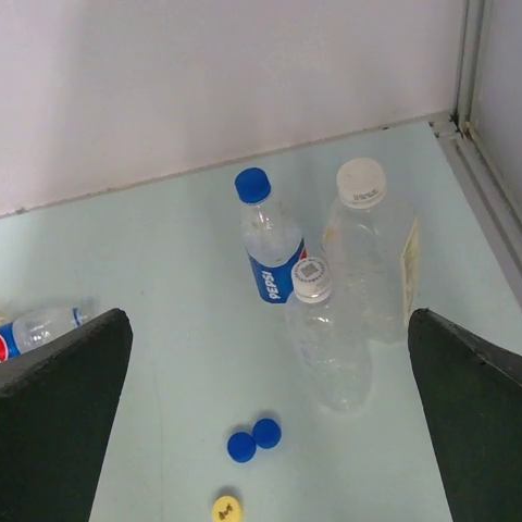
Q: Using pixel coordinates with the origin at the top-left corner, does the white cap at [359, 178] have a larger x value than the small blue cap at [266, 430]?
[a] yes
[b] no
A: [a] yes
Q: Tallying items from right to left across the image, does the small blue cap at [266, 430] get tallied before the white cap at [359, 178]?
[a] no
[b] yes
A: [a] no
